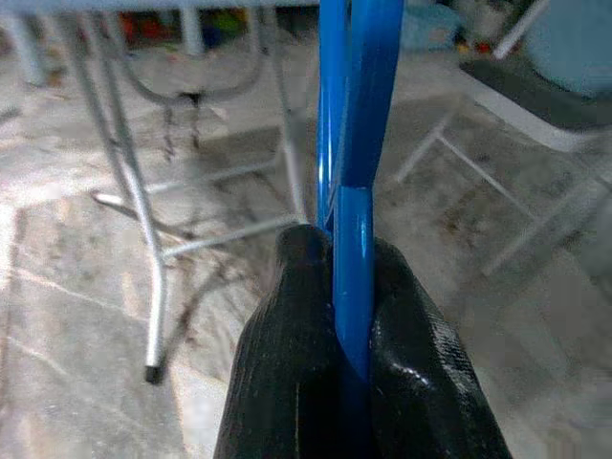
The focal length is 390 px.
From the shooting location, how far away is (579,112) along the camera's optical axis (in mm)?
844

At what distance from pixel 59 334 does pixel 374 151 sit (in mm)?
957

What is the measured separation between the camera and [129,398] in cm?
74.3

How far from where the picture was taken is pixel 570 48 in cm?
89.5

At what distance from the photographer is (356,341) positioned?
6.1cm

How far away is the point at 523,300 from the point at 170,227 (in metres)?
0.935

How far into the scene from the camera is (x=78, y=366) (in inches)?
30.55

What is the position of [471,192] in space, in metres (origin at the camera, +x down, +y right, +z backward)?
(-0.118, 0.526, -1.252)

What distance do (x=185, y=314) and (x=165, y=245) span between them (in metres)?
0.217

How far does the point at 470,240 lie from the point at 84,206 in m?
1.088

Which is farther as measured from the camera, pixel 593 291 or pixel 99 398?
pixel 593 291

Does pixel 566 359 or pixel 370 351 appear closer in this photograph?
pixel 370 351

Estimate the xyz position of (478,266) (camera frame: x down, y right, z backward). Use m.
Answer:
(0.100, 0.453, -1.036)

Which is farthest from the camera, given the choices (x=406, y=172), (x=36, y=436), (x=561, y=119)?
(x=406, y=172)

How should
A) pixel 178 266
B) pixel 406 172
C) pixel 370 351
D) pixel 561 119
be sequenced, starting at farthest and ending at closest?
pixel 406 172 > pixel 178 266 > pixel 561 119 > pixel 370 351

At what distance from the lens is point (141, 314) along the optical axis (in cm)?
86.3

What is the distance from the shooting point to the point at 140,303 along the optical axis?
0.879 m

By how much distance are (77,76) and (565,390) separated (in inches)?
43.16

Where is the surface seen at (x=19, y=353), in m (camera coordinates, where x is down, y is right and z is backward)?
(0.253, -0.591, -0.785)

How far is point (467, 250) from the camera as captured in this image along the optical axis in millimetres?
1072

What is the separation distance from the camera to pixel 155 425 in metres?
0.716

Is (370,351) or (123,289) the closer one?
(370,351)

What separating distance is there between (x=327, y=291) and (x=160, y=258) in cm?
79.0
